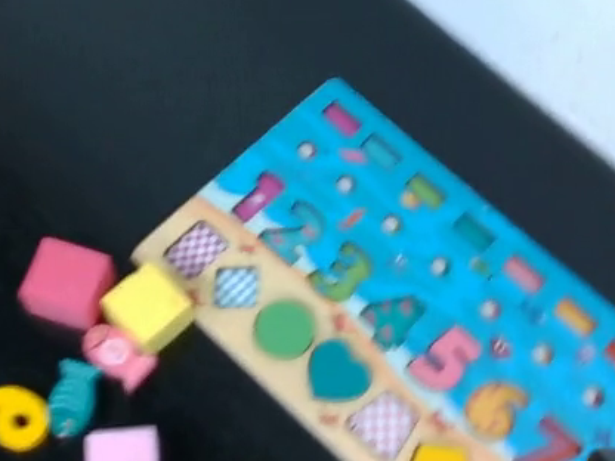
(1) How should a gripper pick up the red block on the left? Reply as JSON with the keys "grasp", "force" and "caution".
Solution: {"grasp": "close the jaws on two opposite side faces", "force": "gentle but firm", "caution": "avoid knocking the neighbouring block"}
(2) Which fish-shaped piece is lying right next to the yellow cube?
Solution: The pink one
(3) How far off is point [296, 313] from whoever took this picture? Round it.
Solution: 51 cm
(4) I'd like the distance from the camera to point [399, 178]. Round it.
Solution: 55 cm
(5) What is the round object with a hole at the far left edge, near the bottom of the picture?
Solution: A yellow ring
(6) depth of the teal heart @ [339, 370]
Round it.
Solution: 50 cm
